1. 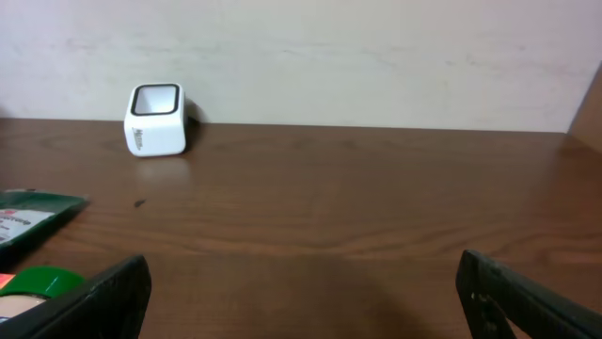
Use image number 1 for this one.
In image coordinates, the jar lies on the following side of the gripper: left.
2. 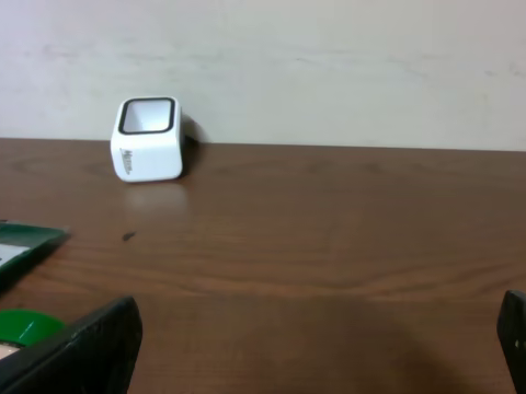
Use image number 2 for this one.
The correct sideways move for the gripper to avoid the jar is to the right.
